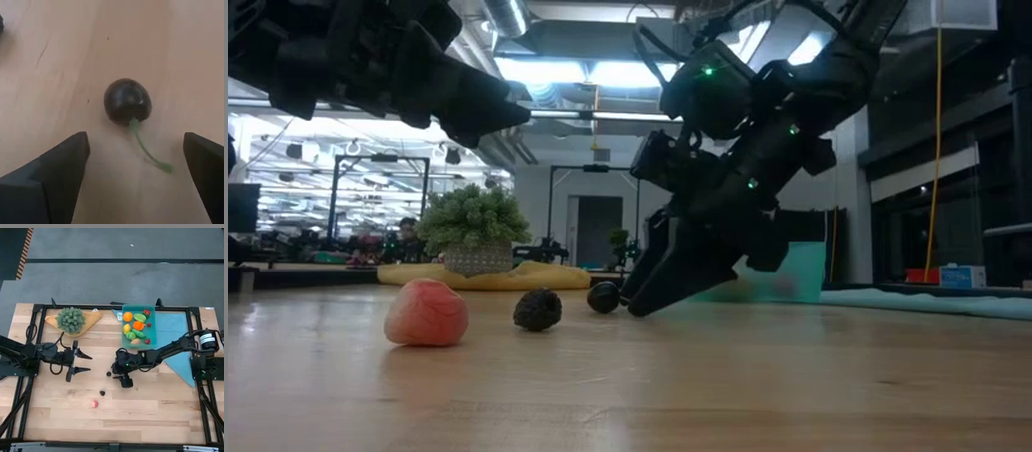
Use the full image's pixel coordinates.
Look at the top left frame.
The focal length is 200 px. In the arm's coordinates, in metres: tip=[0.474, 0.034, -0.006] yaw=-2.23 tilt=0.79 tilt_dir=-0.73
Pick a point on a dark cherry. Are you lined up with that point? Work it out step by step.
Dark cherry: at (127, 101)
Where the gripper would land if lowered straight down: (131, 144)
Error right in the picture ≈ -0.004 m
Error up in the picture ≈ 0.017 m
Picture right, in the arm's axes = (cos(yaw), sin(yaw)) = (cos(-2.23), sin(-2.23)) = (-0.612, -0.790)
Picture up, in the arm's axes = (-sin(yaw), cos(yaw)) = (0.790, -0.612)
Move = error right × picture right + error up × picture up = -0.004 × (-0.612, -0.790) + 0.017 × (0.790, -0.612) = (0.016, -0.007) m
Target = tip + move = (0.474, 0.034) + (0.016, -0.007) = (0.490, 0.027) m
Distance to move = √(0.016² + (-0.007)²) = 0.017 m
Lined up (within 0.02 m)? 0.017 < 0.02, so yes
